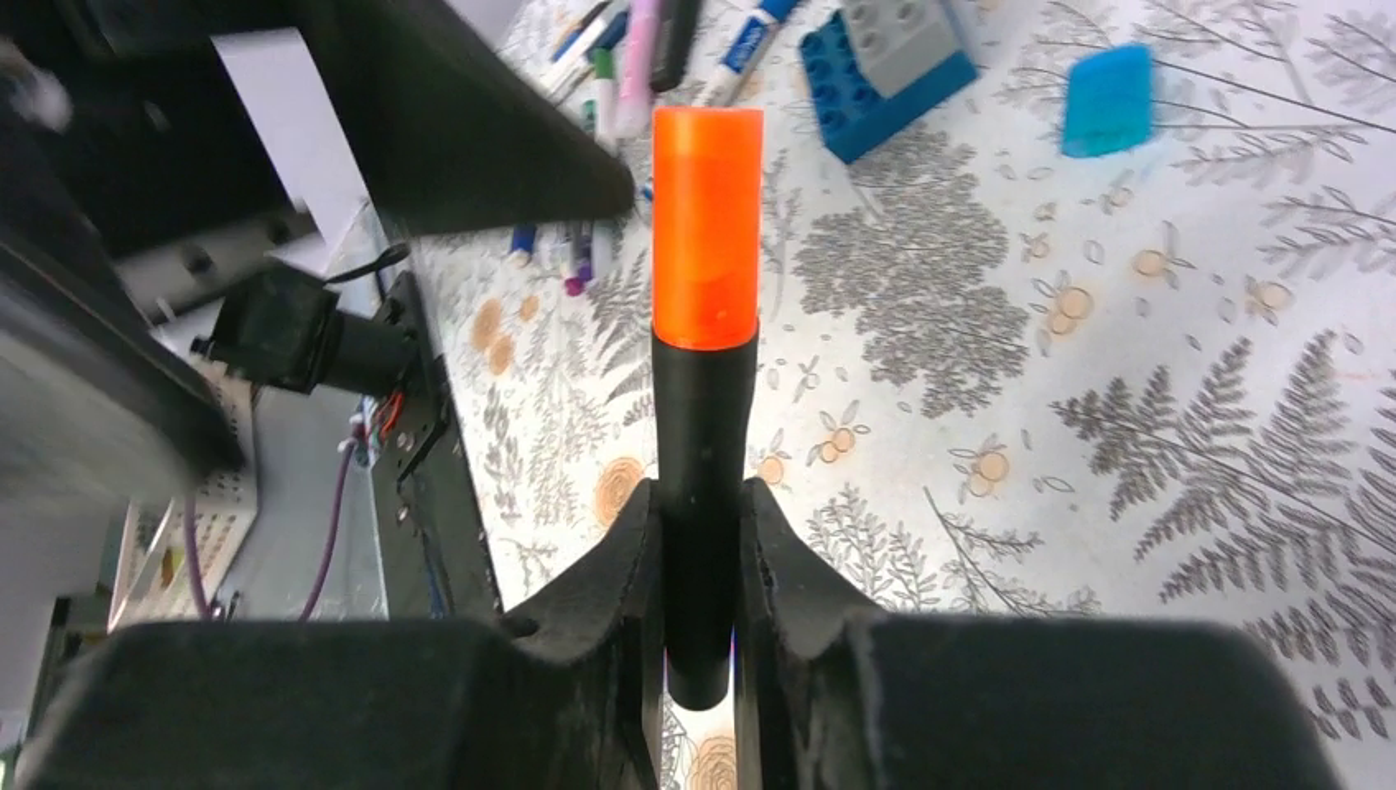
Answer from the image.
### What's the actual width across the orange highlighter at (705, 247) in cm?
Approximately 1.4 cm.

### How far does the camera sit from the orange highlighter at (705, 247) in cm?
Approximately 9.7 cm.

